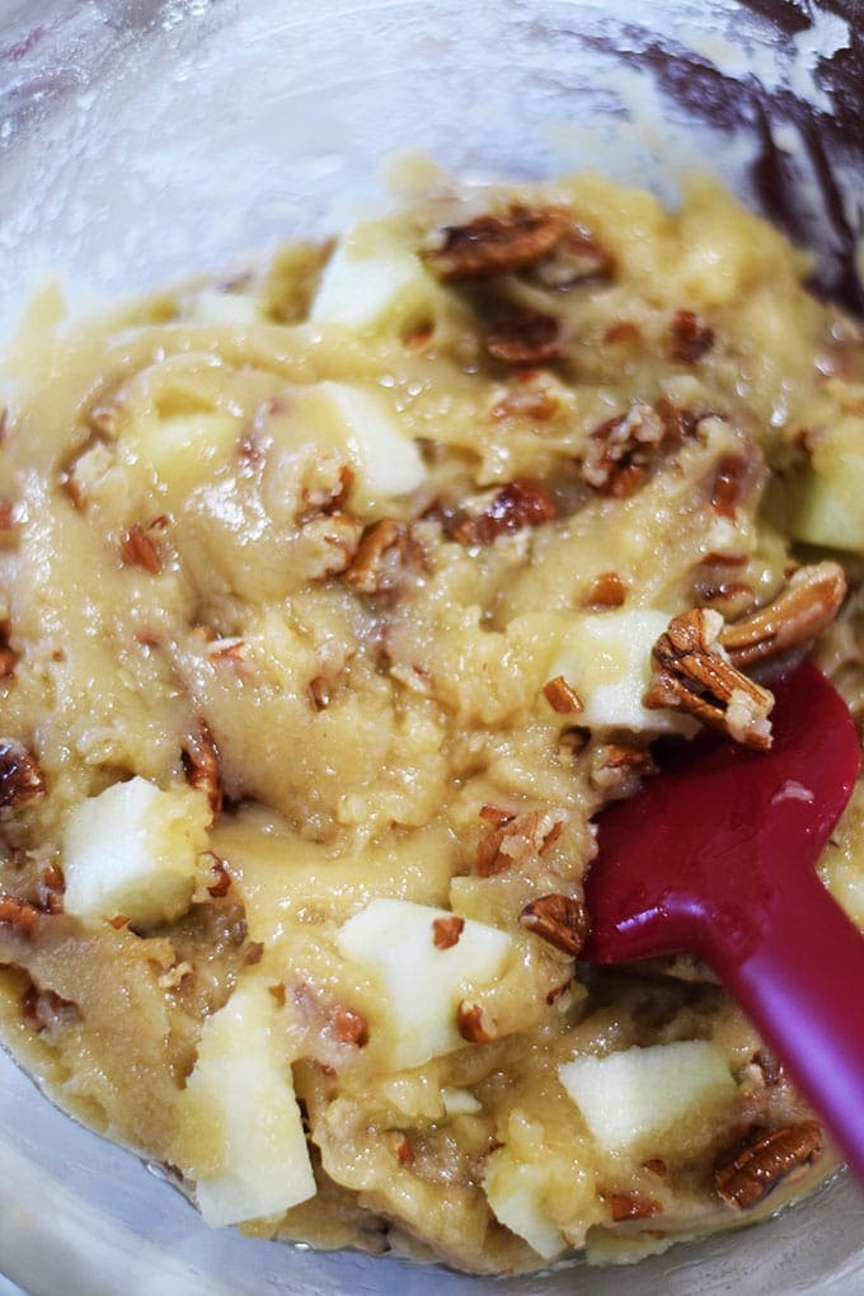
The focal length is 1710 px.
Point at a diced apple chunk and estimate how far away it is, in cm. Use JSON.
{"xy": [250, 1112], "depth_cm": 21.4}
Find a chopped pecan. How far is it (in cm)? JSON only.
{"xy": [496, 244], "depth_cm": 25.5}
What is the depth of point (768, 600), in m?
0.238
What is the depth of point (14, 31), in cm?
24.1
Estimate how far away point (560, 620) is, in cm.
23.2
